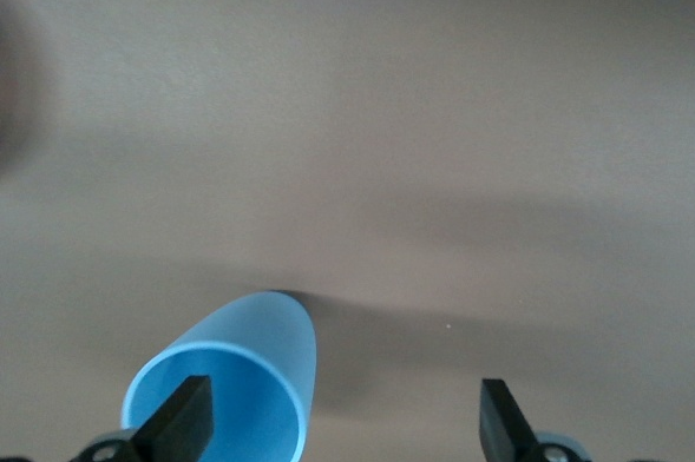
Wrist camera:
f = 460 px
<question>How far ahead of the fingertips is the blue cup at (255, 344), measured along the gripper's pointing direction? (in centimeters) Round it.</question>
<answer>4 centimeters</answer>
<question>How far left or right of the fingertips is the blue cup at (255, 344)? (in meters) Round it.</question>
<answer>0.04 meters left</answer>
